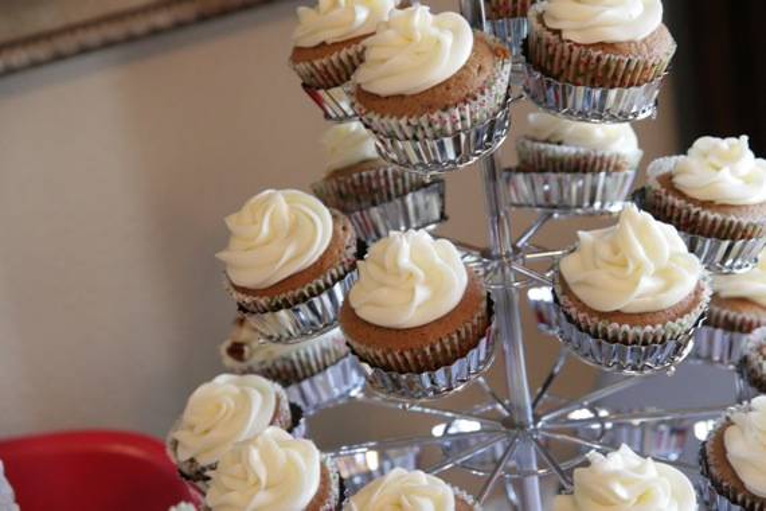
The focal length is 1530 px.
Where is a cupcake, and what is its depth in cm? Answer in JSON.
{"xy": [630, 293], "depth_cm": 66.8}
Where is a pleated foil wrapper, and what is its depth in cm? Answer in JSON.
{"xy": [433, 378], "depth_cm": 69.1}
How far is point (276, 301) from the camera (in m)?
0.73
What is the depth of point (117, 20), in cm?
91.4
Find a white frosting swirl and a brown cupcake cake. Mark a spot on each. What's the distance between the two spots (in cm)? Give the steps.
White frosting swirl: pixel (632, 265), depth ≈ 67.0 cm
Brown cupcake cake: pixel (434, 80), depth ≈ 67.0 cm
Offset in the image plane ≈ 11.9 cm
Depth offset = 67.0 − 67.0 = 0.0 cm
Distance = √(offset in the image plane² + depth offset²) = √(11.9² + 0.0²) = 11.9 cm
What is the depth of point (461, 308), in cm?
69.3
